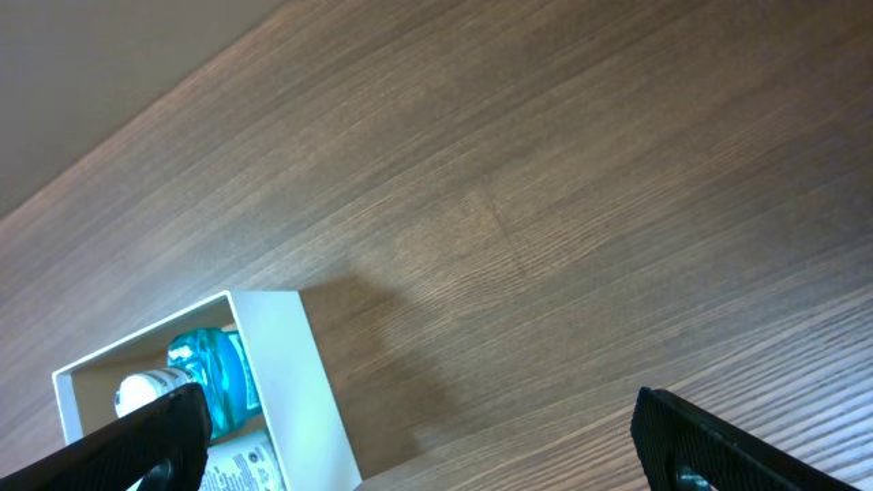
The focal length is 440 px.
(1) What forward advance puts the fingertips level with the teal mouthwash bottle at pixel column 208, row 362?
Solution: 16.7 cm
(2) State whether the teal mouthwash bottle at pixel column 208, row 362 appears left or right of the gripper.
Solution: left
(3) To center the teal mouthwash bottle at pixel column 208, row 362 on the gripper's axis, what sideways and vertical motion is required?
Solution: 15.4 cm to the left / 12.7 cm down
